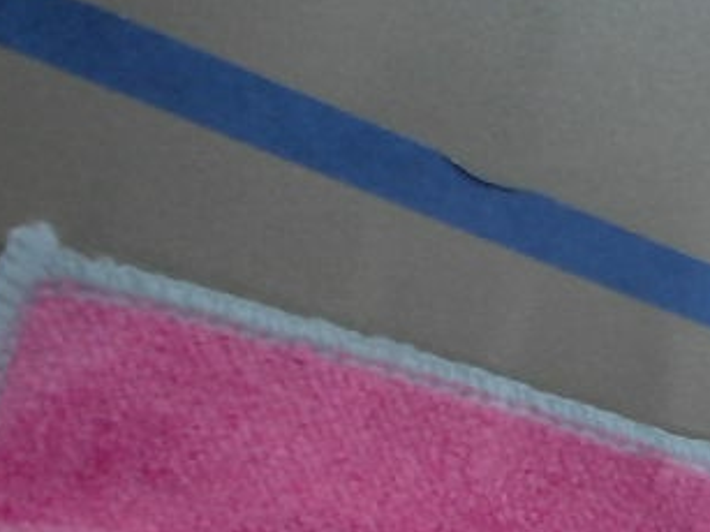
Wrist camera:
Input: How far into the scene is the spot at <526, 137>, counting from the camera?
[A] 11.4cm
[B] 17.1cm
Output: [B] 17.1cm
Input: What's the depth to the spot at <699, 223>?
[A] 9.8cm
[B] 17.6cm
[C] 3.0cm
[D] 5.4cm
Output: [B] 17.6cm
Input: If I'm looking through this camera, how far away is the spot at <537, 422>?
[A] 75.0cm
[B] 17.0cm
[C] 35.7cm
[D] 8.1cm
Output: [B] 17.0cm
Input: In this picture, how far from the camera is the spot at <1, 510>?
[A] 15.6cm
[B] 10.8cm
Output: [A] 15.6cm
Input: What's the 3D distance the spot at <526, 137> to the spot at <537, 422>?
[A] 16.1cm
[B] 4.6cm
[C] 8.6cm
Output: [B] 4.6cm
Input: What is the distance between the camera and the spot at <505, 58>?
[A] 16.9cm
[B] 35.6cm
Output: [A] 16.9cm
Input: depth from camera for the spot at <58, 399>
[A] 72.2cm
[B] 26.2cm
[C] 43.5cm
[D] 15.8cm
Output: [D] 15.8cm
